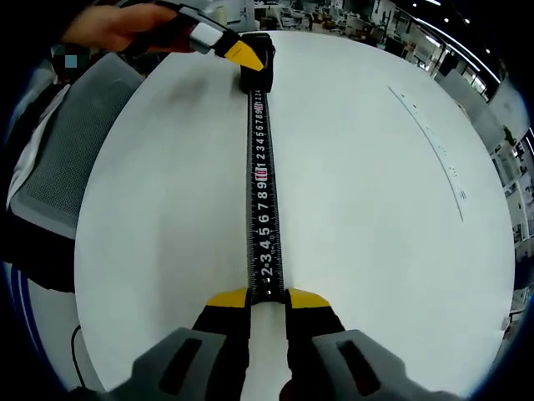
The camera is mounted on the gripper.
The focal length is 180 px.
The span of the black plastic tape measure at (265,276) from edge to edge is 2.2 cm.
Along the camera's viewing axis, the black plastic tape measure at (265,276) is 11.3 cm out.
